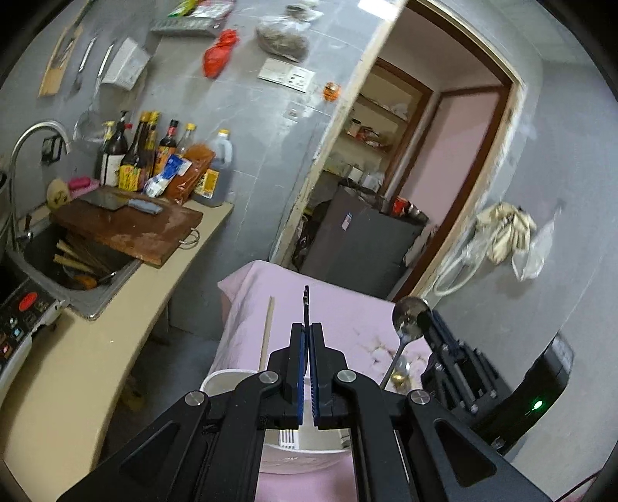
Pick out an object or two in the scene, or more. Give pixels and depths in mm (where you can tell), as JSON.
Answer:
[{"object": "counter", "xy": [128, 317], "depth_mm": 282}, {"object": "sink", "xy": [77, 267]}, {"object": "spoon", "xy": [411, 319], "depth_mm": 216}, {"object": "cutting board", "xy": [131, 228], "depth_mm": 411}, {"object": "holder", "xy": [228, 380], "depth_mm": 181}, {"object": "fork", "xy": [306, 303]}]

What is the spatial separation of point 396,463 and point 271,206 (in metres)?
0.85

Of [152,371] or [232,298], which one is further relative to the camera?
[152,371]

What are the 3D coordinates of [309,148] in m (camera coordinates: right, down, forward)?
(0.014, -0.413, 0.735)

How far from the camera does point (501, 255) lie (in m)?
0.73

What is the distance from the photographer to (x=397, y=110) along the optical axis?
1660 mm

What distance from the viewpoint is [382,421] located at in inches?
2.23

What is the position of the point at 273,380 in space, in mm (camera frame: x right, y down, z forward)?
(-11, 39, 77)

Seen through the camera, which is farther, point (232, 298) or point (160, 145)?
point (160, 145)

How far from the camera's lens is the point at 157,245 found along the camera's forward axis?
0.41m

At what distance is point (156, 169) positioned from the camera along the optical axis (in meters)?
0.65

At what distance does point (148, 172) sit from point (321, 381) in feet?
2.70

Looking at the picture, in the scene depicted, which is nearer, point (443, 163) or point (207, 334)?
point (207, 334)

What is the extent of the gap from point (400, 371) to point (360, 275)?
104.9 cm

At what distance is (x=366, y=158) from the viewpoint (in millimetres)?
2011

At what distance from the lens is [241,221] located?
33.51 inches

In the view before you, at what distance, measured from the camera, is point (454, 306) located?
97.1 centimetres

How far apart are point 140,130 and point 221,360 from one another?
0.67 metres
